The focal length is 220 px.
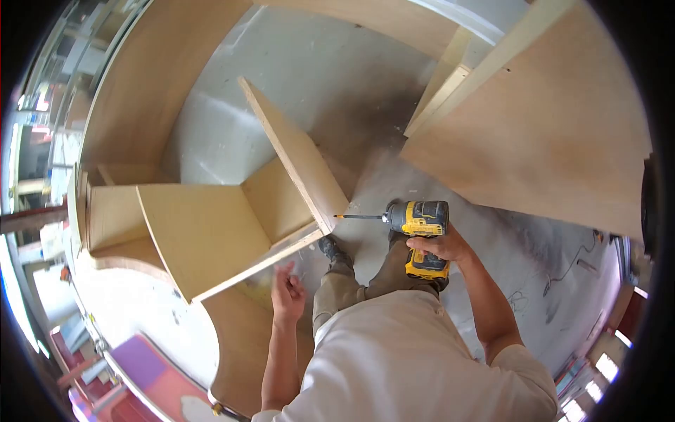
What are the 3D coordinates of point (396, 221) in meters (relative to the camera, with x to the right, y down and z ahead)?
(0.125, 0.023, 0.385)

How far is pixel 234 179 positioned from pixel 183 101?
947mm

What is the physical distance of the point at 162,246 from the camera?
57.6 centimetres

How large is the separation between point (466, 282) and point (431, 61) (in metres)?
1.577

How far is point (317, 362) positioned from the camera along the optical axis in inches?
13.03

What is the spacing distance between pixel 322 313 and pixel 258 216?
885 millimetres

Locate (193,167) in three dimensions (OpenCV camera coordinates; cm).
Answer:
(-107.4, -32.8, 145.9)

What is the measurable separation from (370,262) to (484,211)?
879mm

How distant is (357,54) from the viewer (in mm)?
1218

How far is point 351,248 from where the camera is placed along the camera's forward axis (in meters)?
1.331

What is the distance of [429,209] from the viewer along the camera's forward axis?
34.2cm

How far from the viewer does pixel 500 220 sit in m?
1.197

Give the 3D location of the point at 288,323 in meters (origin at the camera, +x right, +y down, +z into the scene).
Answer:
(-0.089, 0.263, 0.438)

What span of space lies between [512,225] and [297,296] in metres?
1.596

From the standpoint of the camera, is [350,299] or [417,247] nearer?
[417,247]

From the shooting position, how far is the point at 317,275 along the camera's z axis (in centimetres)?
133.8

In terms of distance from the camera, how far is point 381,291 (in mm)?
549

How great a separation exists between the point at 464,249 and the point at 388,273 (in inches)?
13.14

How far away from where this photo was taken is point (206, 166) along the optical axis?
1.444 meters
